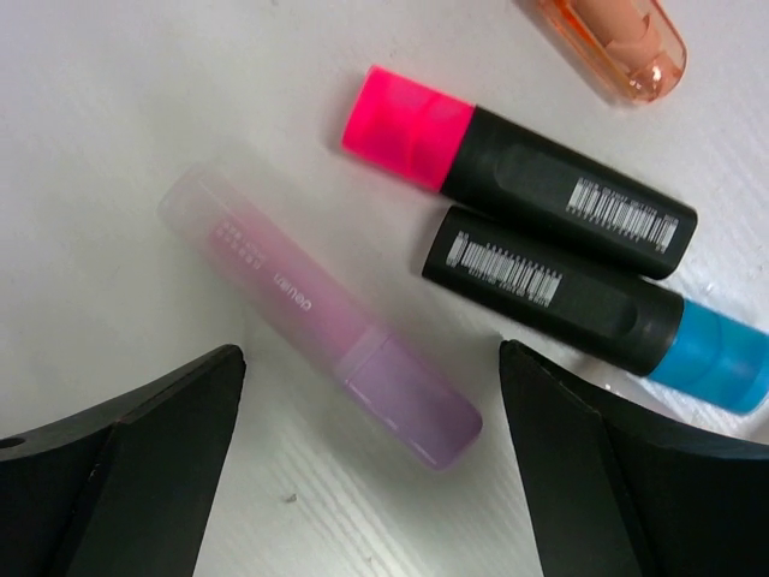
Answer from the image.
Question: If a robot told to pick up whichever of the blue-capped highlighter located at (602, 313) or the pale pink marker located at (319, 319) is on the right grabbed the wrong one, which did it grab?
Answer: the pale pink marker

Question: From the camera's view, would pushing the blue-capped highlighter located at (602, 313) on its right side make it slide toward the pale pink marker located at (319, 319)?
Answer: yes

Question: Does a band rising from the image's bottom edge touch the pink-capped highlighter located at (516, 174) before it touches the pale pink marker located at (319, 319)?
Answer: no

